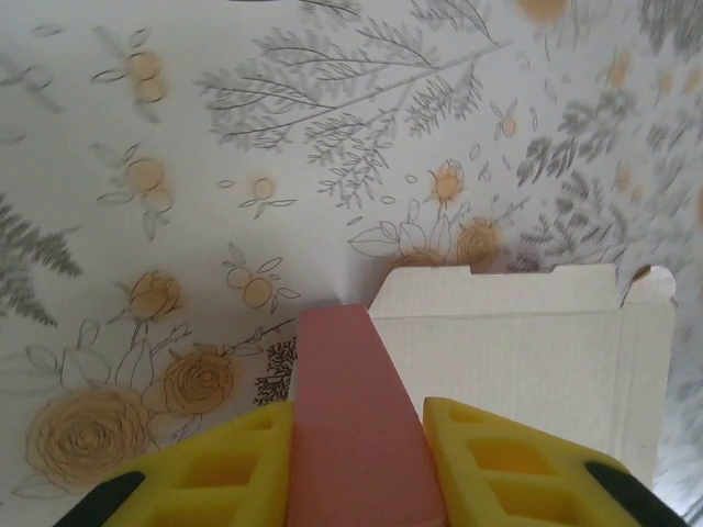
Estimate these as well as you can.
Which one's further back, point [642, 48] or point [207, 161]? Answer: Point [642, 48].
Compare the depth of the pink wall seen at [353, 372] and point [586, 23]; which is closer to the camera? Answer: The pink wall seen at [353, 372].
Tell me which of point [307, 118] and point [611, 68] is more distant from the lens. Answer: Point [611, 68].
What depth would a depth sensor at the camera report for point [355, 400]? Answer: Around 9.8 cm.
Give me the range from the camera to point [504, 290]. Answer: Around 19.3 cm.
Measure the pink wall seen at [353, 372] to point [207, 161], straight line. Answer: Around 9.9 cm.
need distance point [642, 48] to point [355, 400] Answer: Around 28.4 cm.
